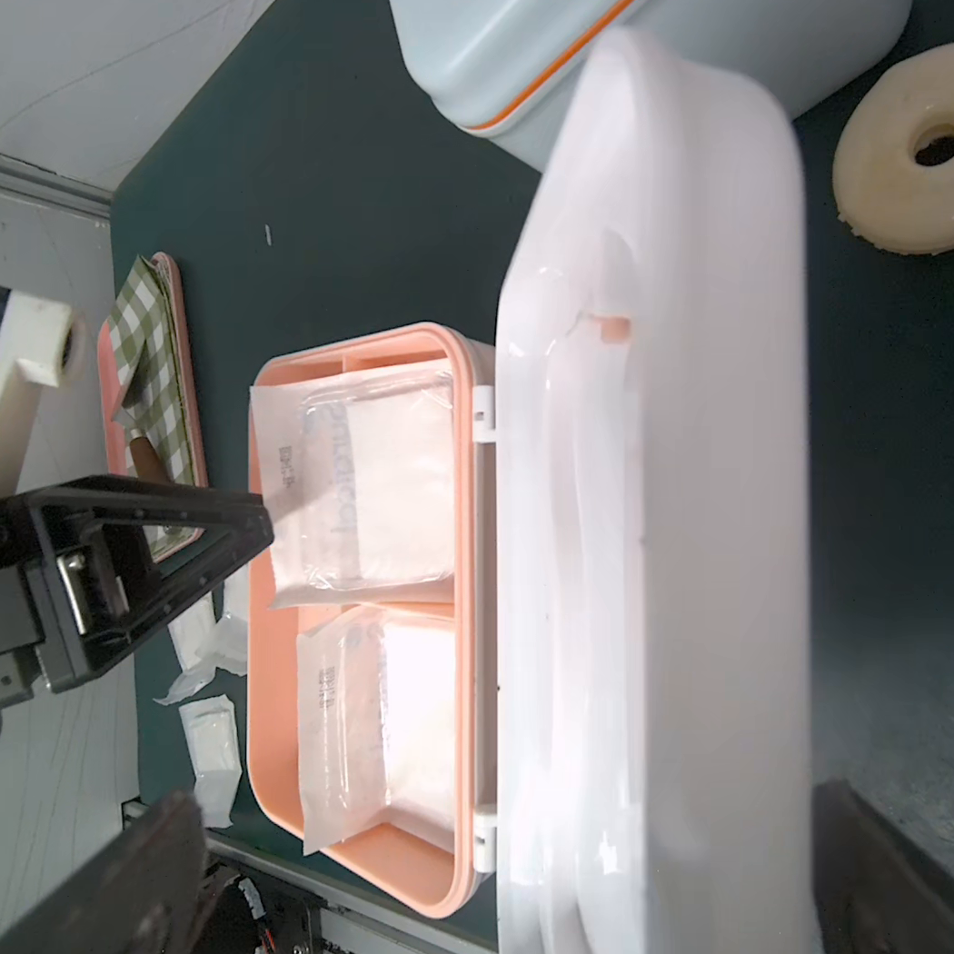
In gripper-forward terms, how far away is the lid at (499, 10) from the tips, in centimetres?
approx. 17.4 cm
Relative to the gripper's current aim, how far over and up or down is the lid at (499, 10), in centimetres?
right by 0.1 cm, up by 12.6 cm
